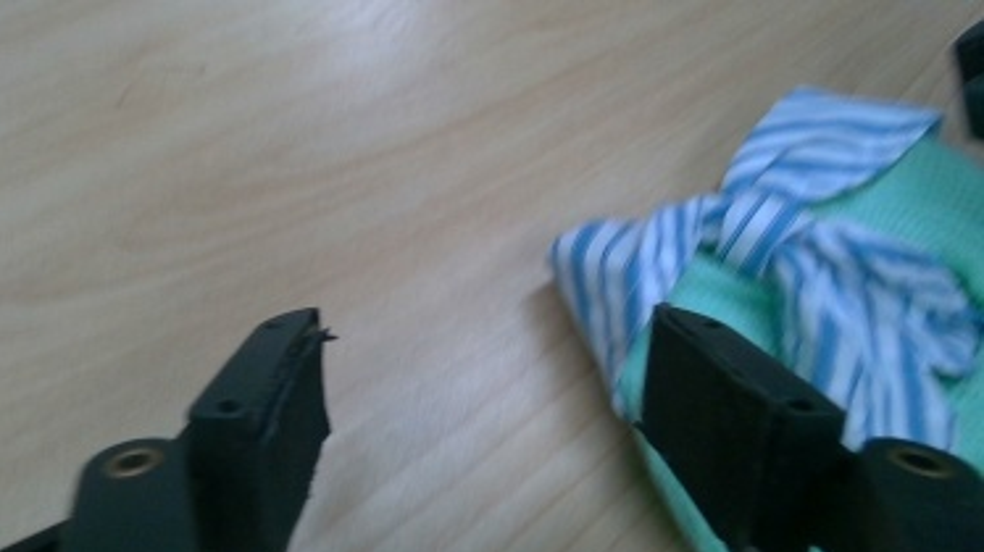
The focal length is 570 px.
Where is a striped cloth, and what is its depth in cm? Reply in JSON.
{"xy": [880, 322], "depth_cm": 15.2}
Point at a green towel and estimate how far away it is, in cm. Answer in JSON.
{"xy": [919, 203], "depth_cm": 18.3}
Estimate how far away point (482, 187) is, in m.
0.181
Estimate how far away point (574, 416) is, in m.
0.150
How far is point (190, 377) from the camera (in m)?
0.148
